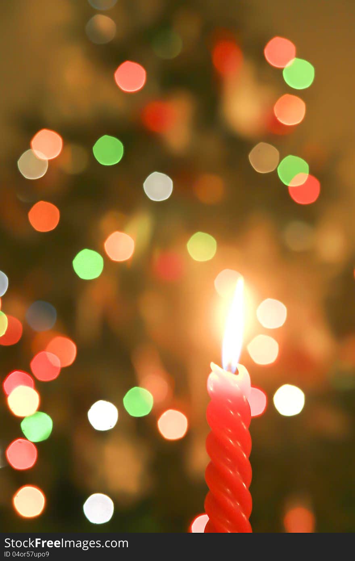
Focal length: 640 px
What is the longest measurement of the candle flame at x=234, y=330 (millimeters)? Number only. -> 43
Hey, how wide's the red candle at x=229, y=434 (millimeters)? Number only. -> 17
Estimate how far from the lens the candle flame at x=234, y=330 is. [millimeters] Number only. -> 296
